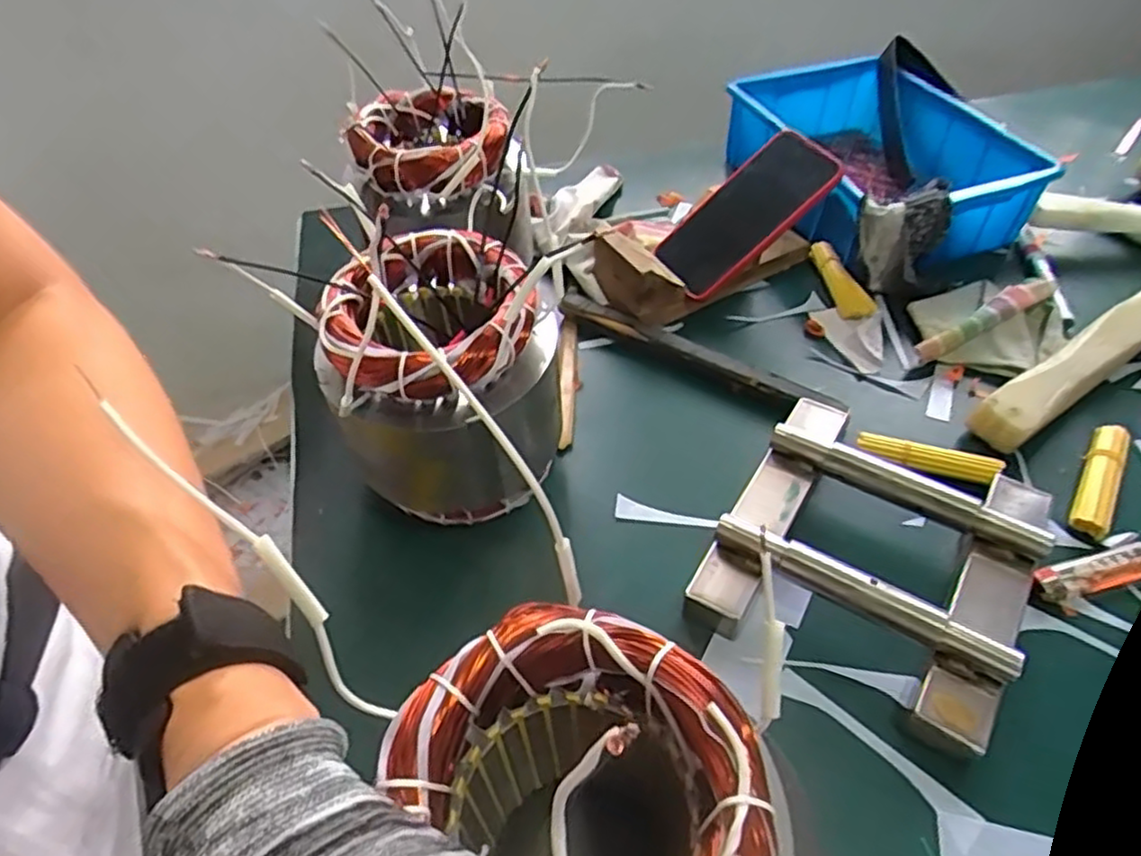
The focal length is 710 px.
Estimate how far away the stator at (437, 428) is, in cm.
47.6
